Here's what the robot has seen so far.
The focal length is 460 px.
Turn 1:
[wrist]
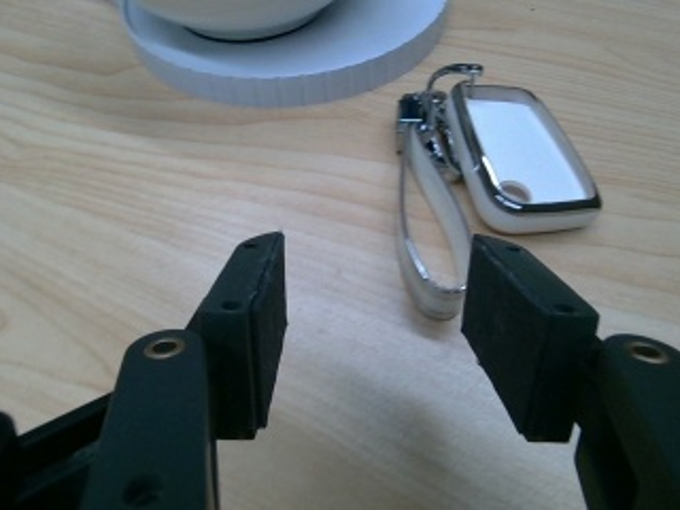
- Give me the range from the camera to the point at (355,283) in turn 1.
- Estimated at 15.3 cm.
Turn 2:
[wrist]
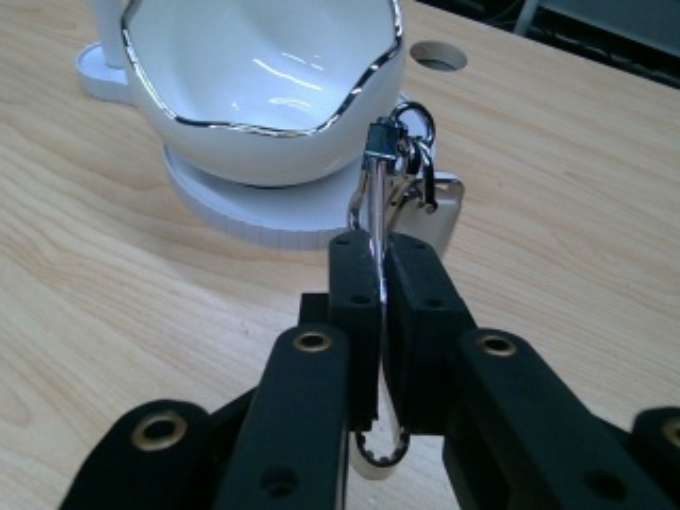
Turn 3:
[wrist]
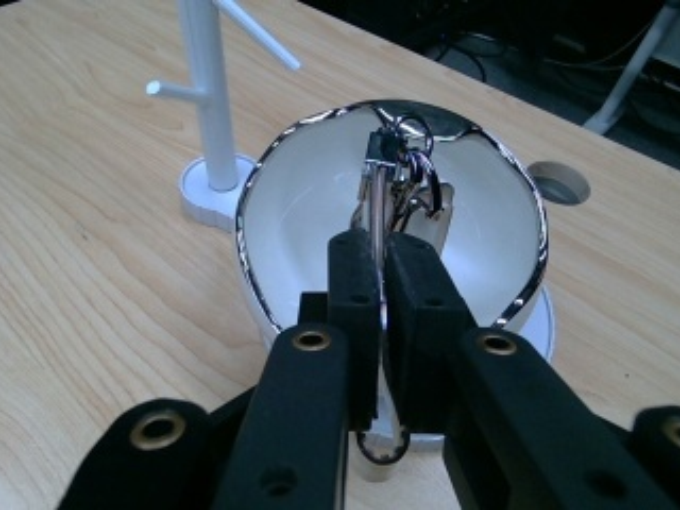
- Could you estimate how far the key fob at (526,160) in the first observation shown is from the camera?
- Roughly 16.3 cm.
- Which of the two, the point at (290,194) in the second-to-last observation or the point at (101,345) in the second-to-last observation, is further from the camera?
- The point at (290,194) in the second-to-last observation is the farther one.
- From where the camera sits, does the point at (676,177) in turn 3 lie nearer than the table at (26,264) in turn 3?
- No
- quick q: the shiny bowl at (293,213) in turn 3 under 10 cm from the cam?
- No
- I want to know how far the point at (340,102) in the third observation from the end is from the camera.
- The camera is 20.3 cm from the point at (340,102) in the third observation from the end.
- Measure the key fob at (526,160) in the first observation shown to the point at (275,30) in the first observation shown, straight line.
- Estimated: 12.2 cm.
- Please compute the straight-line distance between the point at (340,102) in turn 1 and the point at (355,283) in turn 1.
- 9.2 cm
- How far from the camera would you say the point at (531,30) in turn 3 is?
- The depth is 161.4 cm.
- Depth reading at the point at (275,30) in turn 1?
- About 20.3 cm from the camera.
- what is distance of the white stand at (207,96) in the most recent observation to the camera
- Estimated at 25.5 cm.
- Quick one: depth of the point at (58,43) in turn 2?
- 35.2 cm, roughly.
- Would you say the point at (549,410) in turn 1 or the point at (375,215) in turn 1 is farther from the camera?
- The more distant is the point at (375,215) in turn 1.
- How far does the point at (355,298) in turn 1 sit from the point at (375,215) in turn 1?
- Best guess: 3.5 cm.
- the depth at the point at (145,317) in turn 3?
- 26.1 cm from the camera.
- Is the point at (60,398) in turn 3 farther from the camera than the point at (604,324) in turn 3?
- No
